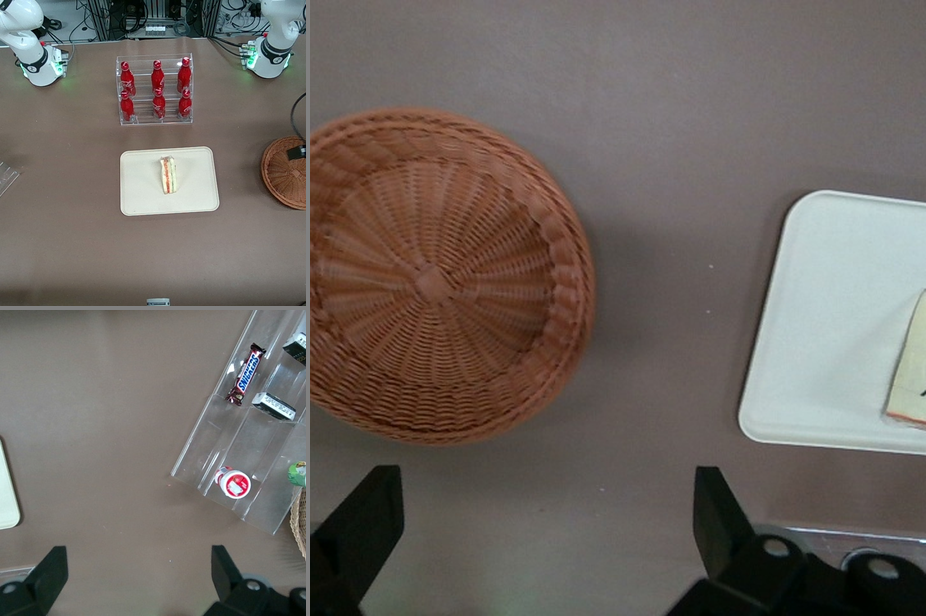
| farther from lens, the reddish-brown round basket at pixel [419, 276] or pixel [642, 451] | Pixel [642, 451] |
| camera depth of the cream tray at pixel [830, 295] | 502 mm |
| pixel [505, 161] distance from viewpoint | 390 mm |
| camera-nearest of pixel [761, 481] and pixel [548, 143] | Pixel [548, 143] |
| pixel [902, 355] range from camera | 530 mm |
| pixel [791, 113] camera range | 446 mm |
